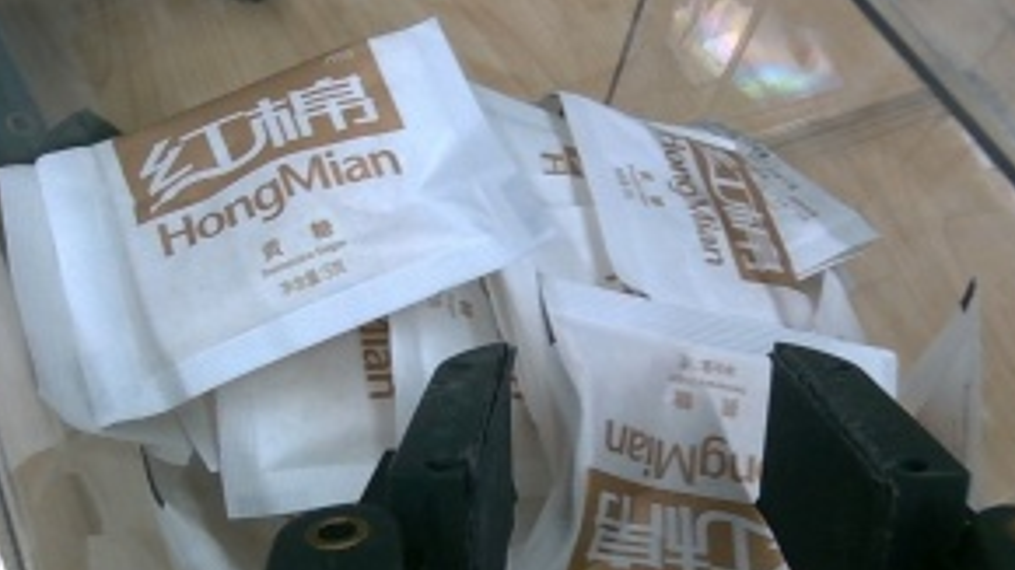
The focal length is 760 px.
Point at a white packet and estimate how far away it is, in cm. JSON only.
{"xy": [264, 222], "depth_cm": 11.1}
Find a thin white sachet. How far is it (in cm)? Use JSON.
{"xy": [652, 547], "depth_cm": 10.6}
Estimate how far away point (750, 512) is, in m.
0.114
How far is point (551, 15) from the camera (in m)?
0.269
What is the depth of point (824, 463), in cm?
8.0
